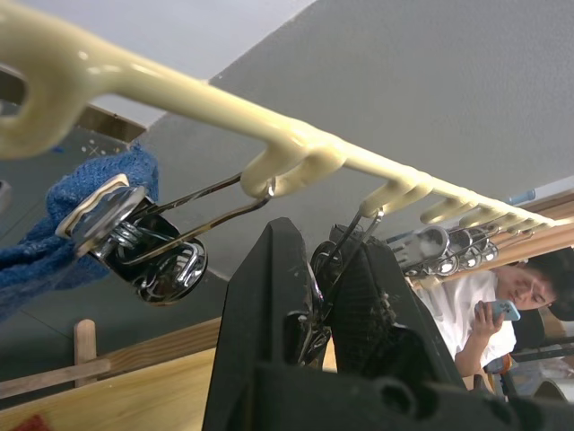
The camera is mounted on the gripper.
Distance of the metal clip at <346, 243> from the lens?
Around 3.4 in.
So how far away from us is the spot at <537, 182> in this picture?
That's 17.7 in.
In the actual world, the metal clip at <346, 243> is how far from the spot at <537, 182>?
It's about 18.9 in.
What's the camera depth reading for the spot at <121, 381>?
9.9 in or so.
camera distance: the spot at <414, 54> less than the spot at <241, 363>? True or false?
false
How far apart, point to point, are the spot at <534, 137> and the spot at <241, 363>?
My estimate is 19.7 in.
How far into the scene is the spot at <534, 137>, counting from the camera?
Approximately 17.0 in.
What's the z-distance of the spot at <146, 414> from the camera?
Depth: 10.1 in.
